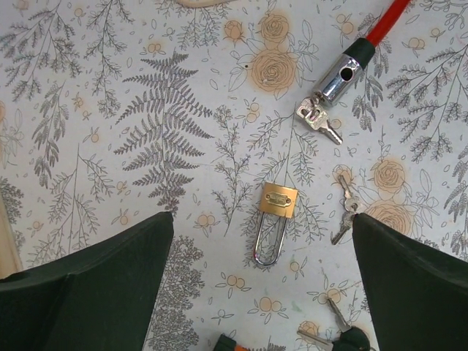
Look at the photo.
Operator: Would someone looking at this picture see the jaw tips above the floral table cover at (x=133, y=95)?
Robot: No.
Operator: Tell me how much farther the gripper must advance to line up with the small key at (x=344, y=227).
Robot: 2.5in.
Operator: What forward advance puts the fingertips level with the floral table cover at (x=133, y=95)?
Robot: 7.1in.
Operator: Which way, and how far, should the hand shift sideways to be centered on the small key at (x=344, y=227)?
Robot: 2.7in right.
